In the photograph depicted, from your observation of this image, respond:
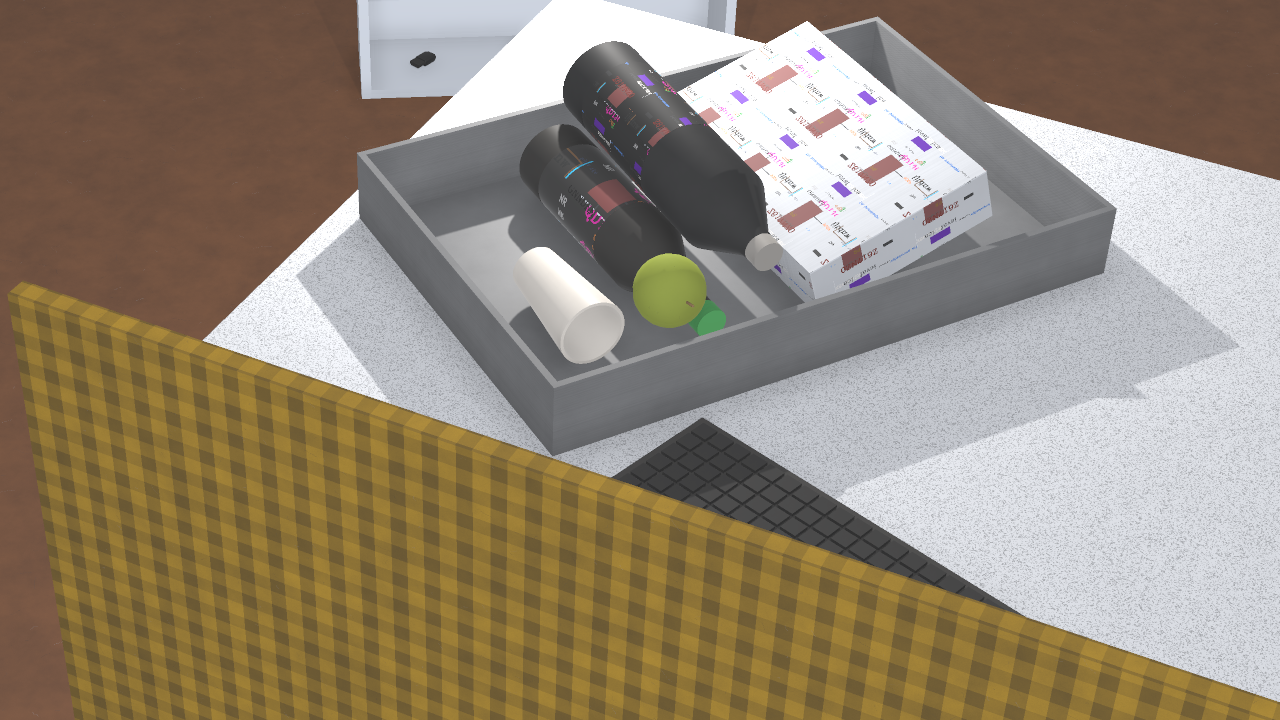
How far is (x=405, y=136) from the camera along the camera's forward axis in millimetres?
3894

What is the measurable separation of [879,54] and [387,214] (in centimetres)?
59.5

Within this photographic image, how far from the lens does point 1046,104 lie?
4.059m

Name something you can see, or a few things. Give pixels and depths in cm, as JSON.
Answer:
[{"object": "box", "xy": [839, 163], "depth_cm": 220.4}]

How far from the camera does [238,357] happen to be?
69.13 inches

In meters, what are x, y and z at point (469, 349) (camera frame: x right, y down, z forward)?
(-0.154, -0.009, 2.088)

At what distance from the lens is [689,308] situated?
80.05 inches

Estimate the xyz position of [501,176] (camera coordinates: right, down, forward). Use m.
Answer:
(-0.138, -0.182, 2.306)

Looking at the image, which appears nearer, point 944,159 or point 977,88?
point 944,159

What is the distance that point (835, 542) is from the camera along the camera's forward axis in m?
1.890

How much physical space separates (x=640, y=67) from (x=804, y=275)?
0.266m

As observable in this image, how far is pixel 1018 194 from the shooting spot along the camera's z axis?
2.307 m

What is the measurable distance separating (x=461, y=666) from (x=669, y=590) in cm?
23.2

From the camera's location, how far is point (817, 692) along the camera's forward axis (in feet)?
5.470

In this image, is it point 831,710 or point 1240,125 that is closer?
point 831,710

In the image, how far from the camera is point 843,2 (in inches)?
169.90

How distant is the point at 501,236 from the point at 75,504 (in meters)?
0.516
